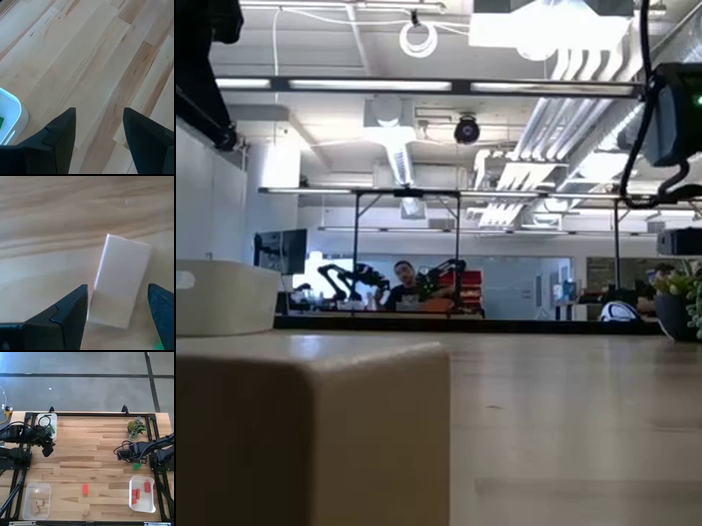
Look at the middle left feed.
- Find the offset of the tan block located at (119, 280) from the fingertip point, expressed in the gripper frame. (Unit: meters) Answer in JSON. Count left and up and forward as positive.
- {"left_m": 0.001, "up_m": 0.006, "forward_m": 0.001}
